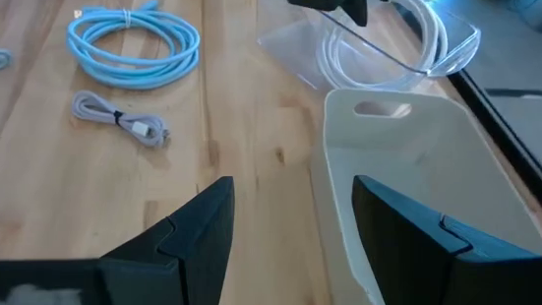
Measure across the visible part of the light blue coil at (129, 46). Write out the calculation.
True span ~ 13.5 cm
Edges: (73, 53), (199, 38)
Apparent span = sqrt((199 - 73)**2 + (53 - 38)**2) = 127 px
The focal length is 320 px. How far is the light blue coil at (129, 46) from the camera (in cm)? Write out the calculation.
Distance from the camera = focal length * true span / apparent span = 320 * 13.5 / 127 = 34.0 cm
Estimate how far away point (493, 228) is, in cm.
25.4
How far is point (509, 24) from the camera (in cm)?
259.4
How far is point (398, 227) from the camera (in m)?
0.081
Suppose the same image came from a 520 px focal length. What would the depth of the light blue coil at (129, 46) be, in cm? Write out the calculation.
Distance from the camera = focal length * true span / apparent span = 520 * 13.5 / 127 = 55.3 cm
